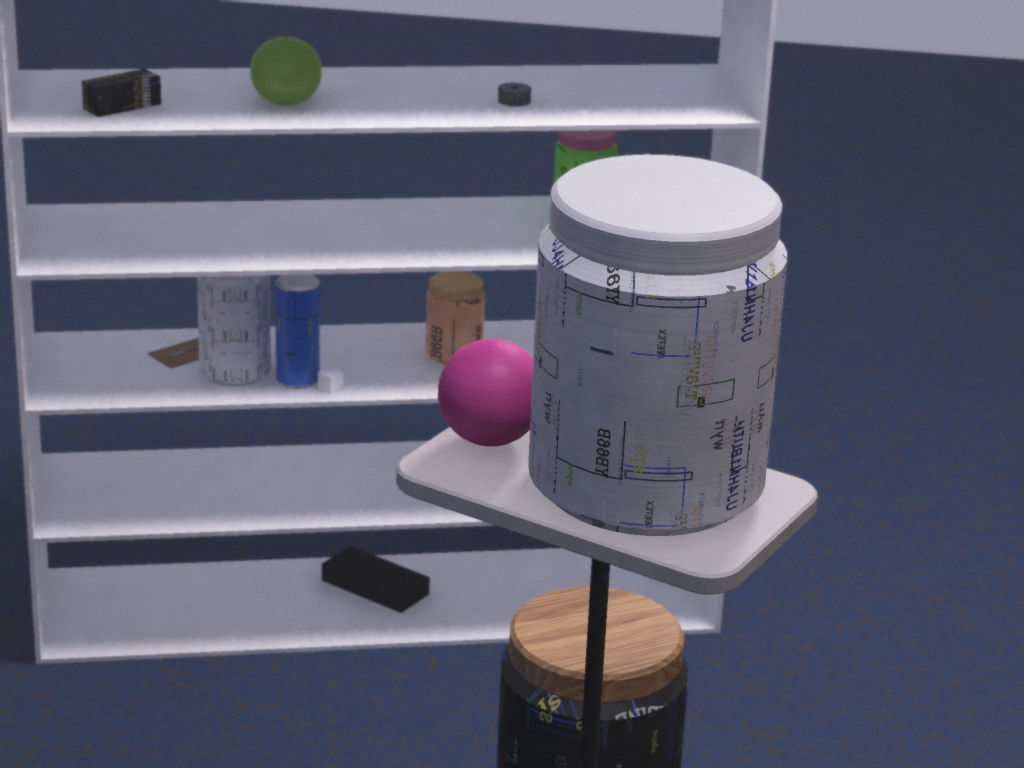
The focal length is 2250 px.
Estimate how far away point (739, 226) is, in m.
0.74
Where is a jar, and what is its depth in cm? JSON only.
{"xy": [557, 684], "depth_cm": 97.9}
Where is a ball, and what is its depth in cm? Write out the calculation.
Position in the image: (487, 392)
Edges: (482, 445), (487, 339)
Size in pixels = sqrt((487 - 482)**2 + (445 - 339)**2) = 106 px
Real size ~ 3.9 cm
Depth = focal length * real size / size in pixels = 2250 * 3.9 / 106 = 82.8 cm
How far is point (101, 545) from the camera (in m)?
3.06
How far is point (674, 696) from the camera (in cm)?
99.5
